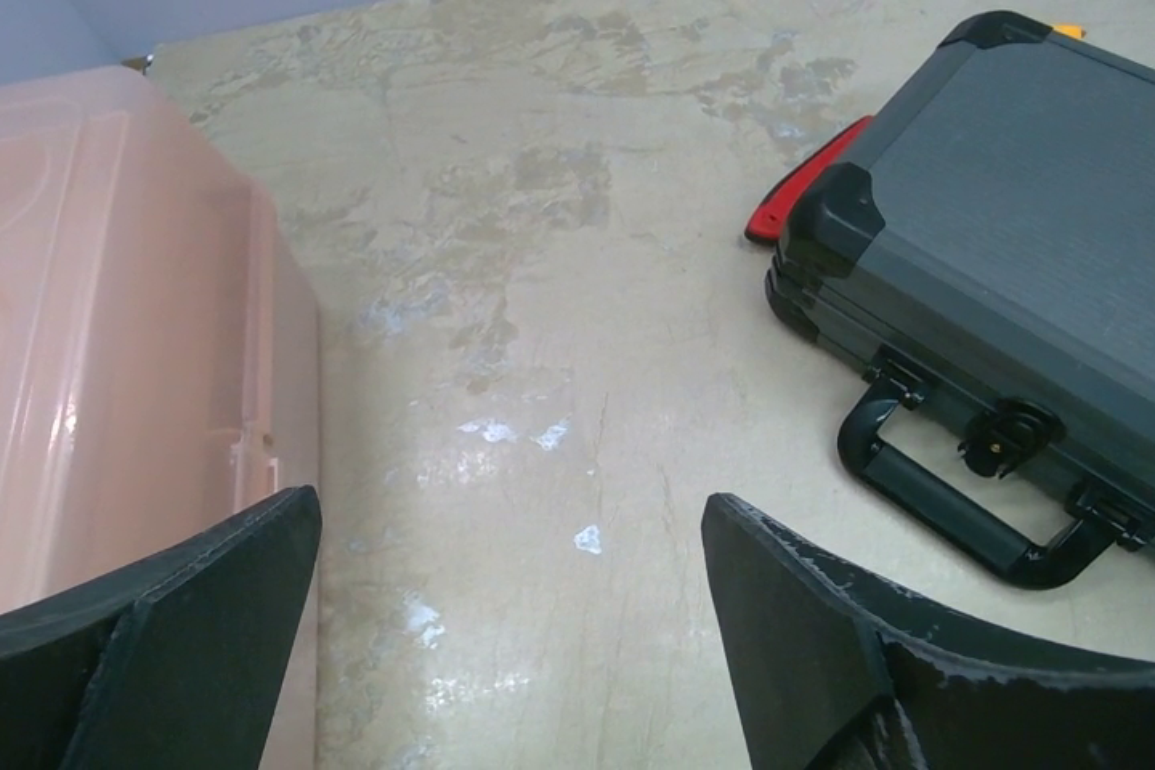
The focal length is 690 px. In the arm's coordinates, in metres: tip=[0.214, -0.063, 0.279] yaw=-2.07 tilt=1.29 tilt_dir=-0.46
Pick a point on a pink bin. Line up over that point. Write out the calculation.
Pink bin: pixel (32, 321)
Where the gripper would land: (593, 637)
Offset right in the picture ≈ -0.194 m
Offset up in the picture ≈ 0.092 m
Picture right, in the arm's axes = (cos(yaw), sin(yaw)) = (cos(-2.07), sin(-2.07)) = (-0.479, -0.878)
Picture up, in the arm's axes = (-sin(yaw), cos(yaw)) = (0.878, -0.479)
Move = offset right · picture right + offset up · picture up = -0.194 · (-0.479, -0.878) + 0.092 · (0.878, -0.479) = (0.174, 0.126) m
New position = tip + move = (0.214, -0.063) + (0.174, 0.126) = (0.388, 0.063) m
Distance to move = √(0.174² + 0.126²) = 0.215 m
Lined up already (within 0.02 m)? 0.215 ≥ 0.02, so no
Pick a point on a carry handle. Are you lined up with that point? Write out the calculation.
Carry handle: pixel (964, 514)
Where the gripper would land: (593, 637)
Offset right in the picture ≈ 0.208 m
Offset up in the picture ≈ 0.059 m
Picture right, in the arm's axes = (cos(yaw), sin(yaw)) = (cos(-2.07), sin(-2.07)) = (-0.479, -0.878)
Picture up, in the arm's axes = (-sin(yaw), cos(yaw)) = (0.878, -0.479)
Move = offset right · picture right + offset up · picture up = 0.208 · (-0.479, -0.878) + 0.059 · (0.878, -0.479) = (-0.048, -0.211) m
New position = tip + move = (0.214, -0.063) + (-0.048, -0.211) = (0.166, -0.274) m
Distance to move = √((-0.048)² + (-0.211)²) = 0.216 m
Lined up (within 0.02 m)? 0.216 ≥ 0.02, so no
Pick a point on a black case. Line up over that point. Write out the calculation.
Black case: pixel (1043, 209)
Where the gripper would land: (593, 637)
Offset right in the picture ≈ 0.246 m
Offset up in the picture ≈ 0.194 m
Picture right, in the arm's axes = (cos(yaw), sin(yaw)) = (cos(-2.07), sin(-2.07)) = (-0.479, -0.878)
Picture up, in the arm's axes = (-sin(yaw), cos(yaw)) = (0.878, -0.479)
Move = offset right · picture right + offset up · picture up = 0.246 · (-0.479, -0.878) + 0.194 · (0.878, -0.479) = (0.052, -0.309) m
New position = tip + move = (0.214, -0.063) + (0.052, -0.309) = (0.266, -0.372) m
Distance to move = √(0.052² + (-0.309)²) = 0.313 m
Lined up already (within 0.02 m)? 0.313 ≥ 0.02, so no
